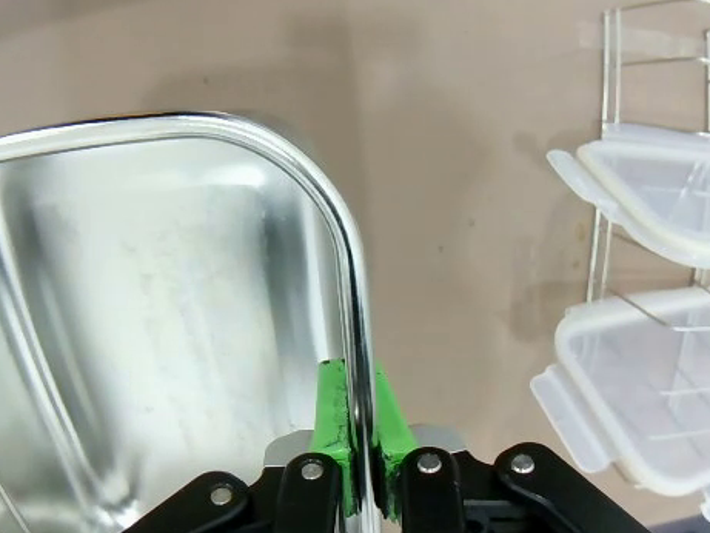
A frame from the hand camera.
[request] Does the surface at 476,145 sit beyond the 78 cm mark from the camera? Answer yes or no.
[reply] No.
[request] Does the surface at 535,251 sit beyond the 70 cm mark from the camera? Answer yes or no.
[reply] No.
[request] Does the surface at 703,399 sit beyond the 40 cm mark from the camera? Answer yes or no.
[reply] No.
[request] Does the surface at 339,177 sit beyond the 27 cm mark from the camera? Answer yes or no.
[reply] Yes.
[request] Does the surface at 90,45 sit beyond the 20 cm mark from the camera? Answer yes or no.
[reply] Yes.
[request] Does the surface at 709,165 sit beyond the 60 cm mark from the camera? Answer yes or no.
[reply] No.
